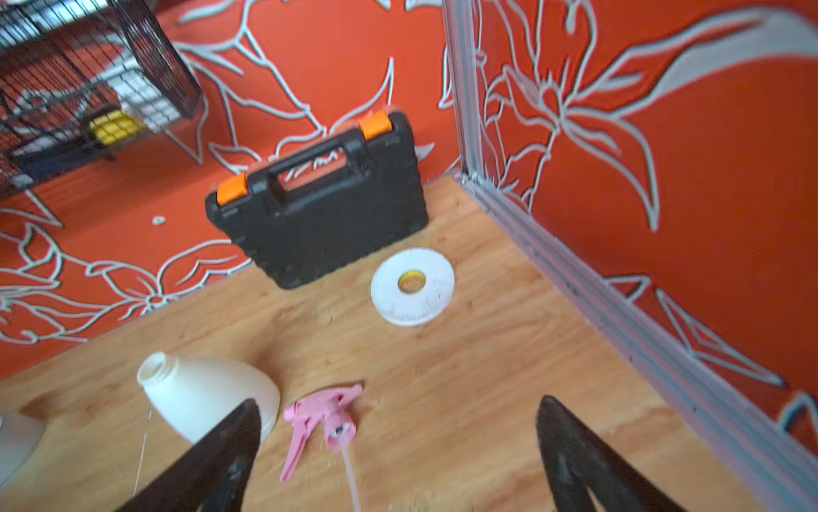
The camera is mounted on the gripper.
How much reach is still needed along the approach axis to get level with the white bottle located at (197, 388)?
about 11.8 cm
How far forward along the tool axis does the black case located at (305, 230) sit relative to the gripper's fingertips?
about 30.2 cm
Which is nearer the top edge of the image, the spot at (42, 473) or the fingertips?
the fingertips
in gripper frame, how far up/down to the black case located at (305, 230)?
6.6 cm down
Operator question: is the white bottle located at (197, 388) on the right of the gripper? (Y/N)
N
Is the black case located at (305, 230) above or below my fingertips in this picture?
above
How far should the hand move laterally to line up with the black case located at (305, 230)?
13.5 cm to the left
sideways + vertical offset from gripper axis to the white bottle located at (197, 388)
18.8 cm to the left; 13.5 cm down
